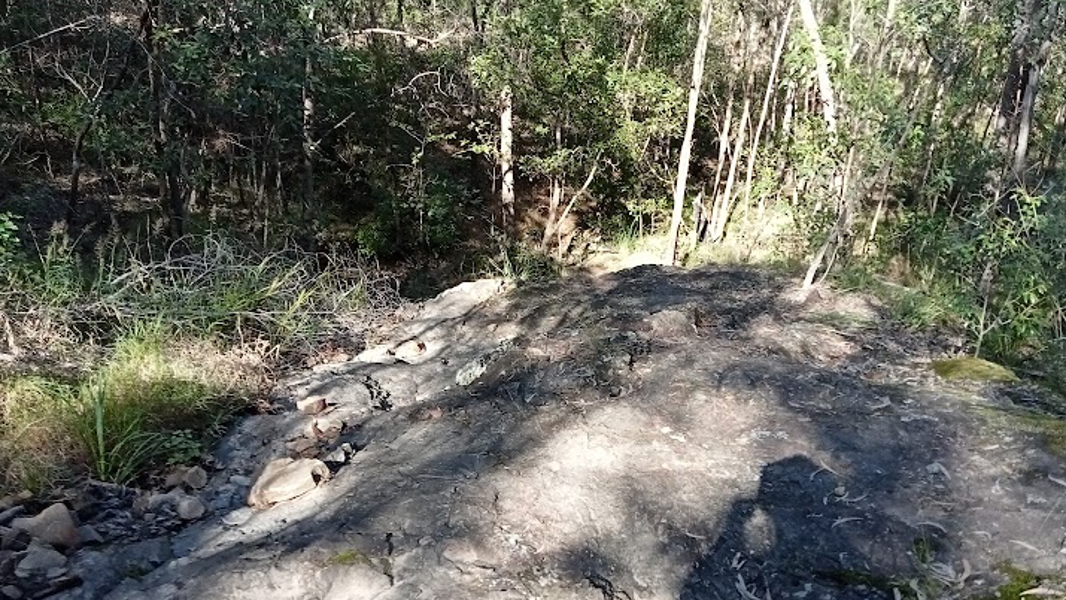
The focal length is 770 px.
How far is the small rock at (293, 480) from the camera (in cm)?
326.8
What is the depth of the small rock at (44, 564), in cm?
277.7
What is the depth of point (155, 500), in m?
3.38
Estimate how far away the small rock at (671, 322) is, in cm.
463.3
